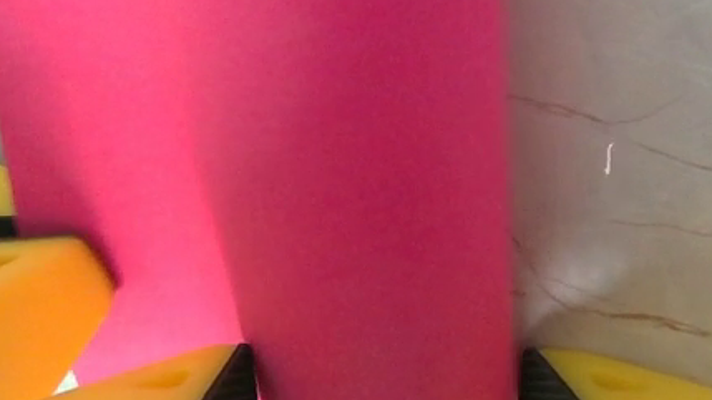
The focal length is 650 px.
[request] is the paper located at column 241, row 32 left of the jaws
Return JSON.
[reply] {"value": true}
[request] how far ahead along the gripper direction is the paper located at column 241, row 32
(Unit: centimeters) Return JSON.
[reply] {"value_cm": 0.8}
